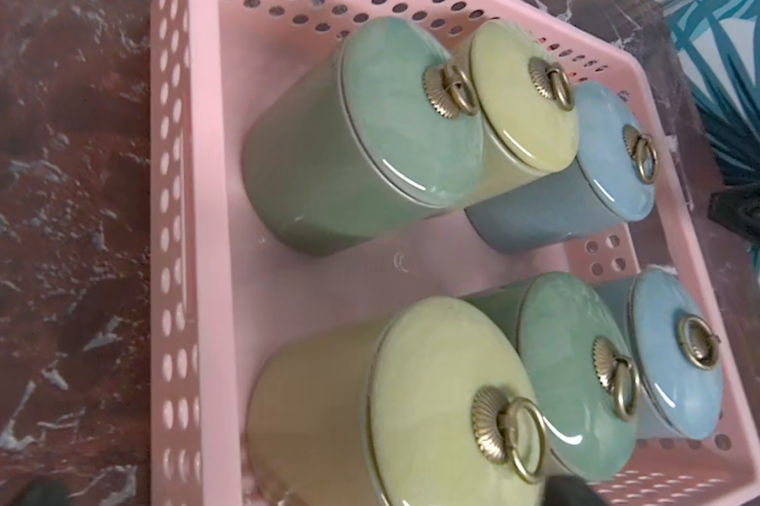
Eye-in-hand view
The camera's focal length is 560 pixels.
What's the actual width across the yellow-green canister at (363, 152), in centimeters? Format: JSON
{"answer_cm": 7.5}
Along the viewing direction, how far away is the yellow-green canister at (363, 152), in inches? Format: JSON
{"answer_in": 8.3}
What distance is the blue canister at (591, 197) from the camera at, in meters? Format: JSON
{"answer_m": 0.305}
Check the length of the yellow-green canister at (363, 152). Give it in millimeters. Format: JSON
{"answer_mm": 108}
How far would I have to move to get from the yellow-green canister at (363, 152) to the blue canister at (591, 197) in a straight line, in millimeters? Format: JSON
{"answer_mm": 165}
